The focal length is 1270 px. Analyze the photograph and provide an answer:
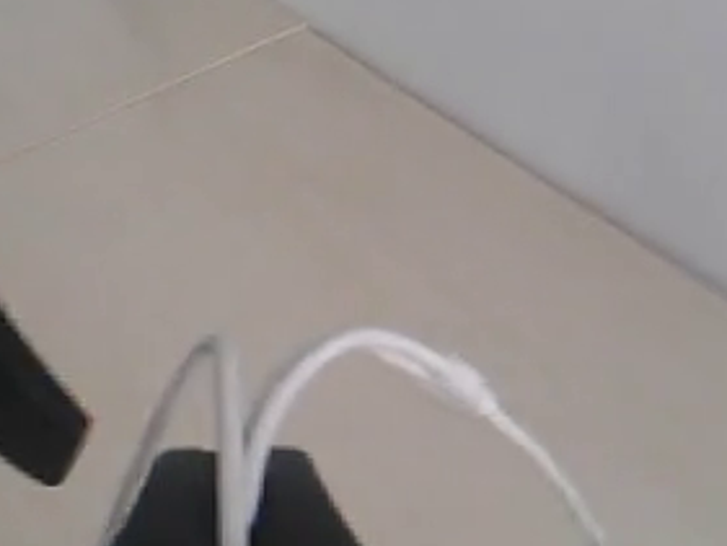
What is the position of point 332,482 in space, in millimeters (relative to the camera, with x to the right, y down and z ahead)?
(-15, 100, 618)

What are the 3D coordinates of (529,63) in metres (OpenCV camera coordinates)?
(0.094, -0.121, 0.740)

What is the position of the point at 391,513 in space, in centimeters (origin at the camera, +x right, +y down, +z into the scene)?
(1.2, 10.9, 59.7)

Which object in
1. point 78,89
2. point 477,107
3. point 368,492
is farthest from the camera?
point 78,89

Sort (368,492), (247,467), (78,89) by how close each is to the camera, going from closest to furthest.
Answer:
(247,467), (368,492), (78,89)

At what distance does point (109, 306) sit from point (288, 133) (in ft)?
0.632

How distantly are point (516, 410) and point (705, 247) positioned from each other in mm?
135

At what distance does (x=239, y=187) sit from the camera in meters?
0.824

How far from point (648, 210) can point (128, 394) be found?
0.298 meters

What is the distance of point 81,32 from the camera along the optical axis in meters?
1.044

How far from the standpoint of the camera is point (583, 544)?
571mm

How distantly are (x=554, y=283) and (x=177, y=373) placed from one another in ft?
0.688

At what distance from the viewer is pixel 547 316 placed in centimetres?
68.5

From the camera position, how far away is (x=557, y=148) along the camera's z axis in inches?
29.81

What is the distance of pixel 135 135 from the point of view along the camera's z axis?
2.951 ft

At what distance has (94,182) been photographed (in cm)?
86.0

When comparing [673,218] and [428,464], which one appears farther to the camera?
[673,218]

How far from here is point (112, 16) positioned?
1.059 meters

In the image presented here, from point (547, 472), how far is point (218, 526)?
0.517 meters

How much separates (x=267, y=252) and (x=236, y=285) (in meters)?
0.033

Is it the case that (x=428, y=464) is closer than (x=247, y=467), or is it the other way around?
(x=247, y=467)

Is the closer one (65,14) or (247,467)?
(247,467)

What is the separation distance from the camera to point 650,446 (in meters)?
0.610
